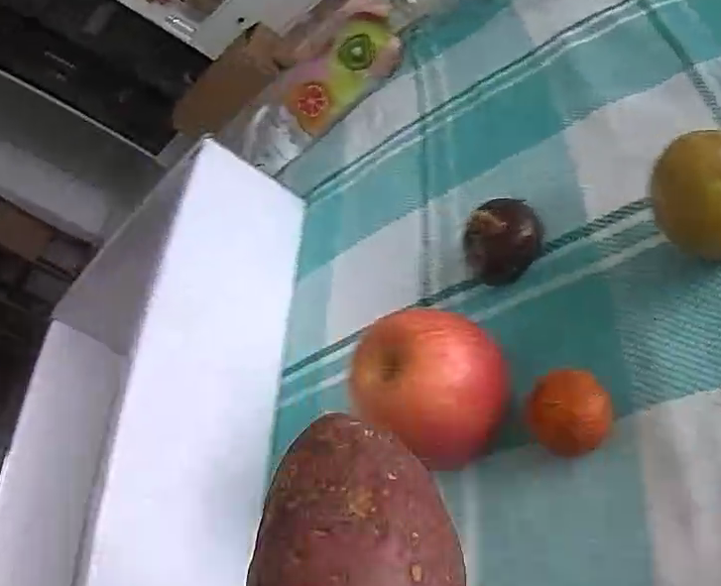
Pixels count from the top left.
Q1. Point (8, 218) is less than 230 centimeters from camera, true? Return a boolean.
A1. false

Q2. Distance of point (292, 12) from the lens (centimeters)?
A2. 269.1 centimeters

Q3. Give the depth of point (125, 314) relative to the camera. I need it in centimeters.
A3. 56.2 centimeters

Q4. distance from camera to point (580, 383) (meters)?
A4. 0.200 meters

